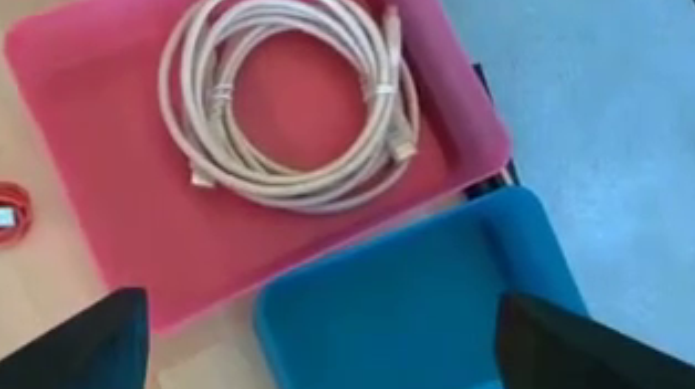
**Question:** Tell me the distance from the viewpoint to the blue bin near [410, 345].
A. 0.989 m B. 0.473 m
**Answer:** B

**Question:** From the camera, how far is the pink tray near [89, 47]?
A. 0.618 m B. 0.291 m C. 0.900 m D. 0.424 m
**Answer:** D

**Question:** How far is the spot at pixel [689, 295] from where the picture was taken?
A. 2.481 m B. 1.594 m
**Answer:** B

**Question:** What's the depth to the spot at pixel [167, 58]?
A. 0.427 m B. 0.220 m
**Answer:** A

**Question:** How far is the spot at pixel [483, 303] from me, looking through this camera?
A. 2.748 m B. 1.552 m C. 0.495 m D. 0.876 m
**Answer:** C

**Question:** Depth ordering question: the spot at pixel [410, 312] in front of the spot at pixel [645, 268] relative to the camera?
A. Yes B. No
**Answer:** A

